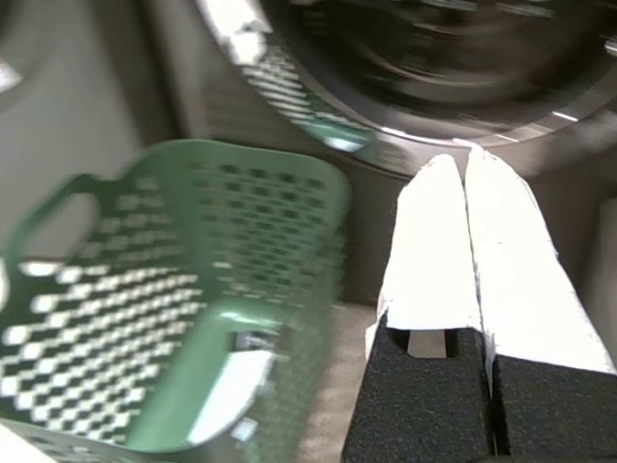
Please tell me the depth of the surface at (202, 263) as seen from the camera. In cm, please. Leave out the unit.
90.2
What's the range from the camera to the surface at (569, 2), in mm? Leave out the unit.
526
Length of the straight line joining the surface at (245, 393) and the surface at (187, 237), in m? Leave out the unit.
0.231
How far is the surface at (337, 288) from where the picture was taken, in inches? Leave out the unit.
30.0
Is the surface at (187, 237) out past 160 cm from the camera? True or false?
false
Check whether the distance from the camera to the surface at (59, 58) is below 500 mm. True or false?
false
